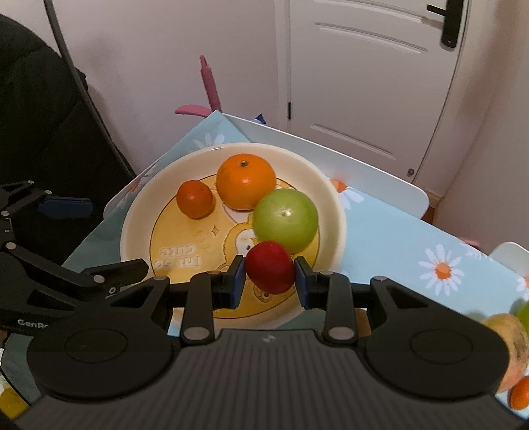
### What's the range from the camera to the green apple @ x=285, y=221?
0.176 m

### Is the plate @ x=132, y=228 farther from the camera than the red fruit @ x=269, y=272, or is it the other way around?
The plate

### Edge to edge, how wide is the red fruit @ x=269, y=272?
0.025 m

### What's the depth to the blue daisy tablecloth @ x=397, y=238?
0.217 m

